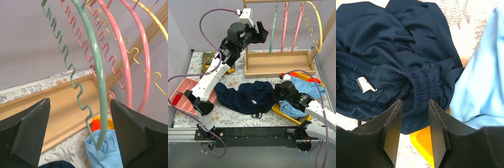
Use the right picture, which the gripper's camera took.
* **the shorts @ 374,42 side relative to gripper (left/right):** left
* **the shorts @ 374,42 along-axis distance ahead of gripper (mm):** 162
